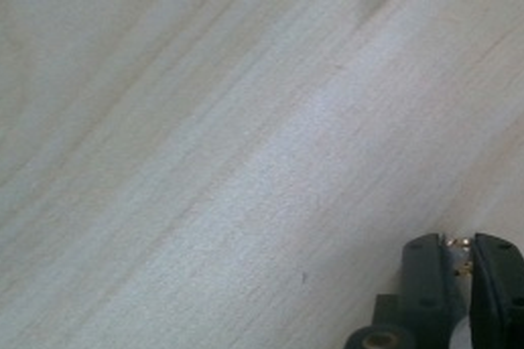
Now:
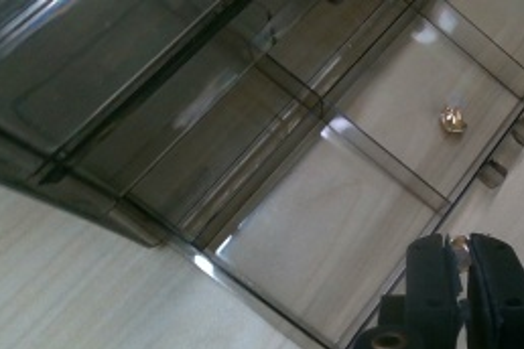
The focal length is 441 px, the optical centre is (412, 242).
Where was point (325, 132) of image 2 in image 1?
out of view
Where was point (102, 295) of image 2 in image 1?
out of view
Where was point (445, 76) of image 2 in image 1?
out of view
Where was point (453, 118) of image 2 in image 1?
out of view
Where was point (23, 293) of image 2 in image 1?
out of view
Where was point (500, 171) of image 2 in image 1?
out of view
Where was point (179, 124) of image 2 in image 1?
out of view
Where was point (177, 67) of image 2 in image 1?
out of view
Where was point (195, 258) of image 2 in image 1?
out of view
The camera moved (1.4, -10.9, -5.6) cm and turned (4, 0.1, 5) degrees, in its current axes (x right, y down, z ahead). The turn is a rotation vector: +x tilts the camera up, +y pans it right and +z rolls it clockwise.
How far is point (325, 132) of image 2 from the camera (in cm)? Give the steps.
In image 1: out of view, so can't triangulate
Depth ≈ 19.0 cm
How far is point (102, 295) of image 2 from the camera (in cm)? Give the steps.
In image 1: out of view, so can't triangulate
Depth ≈ 16.3 cm
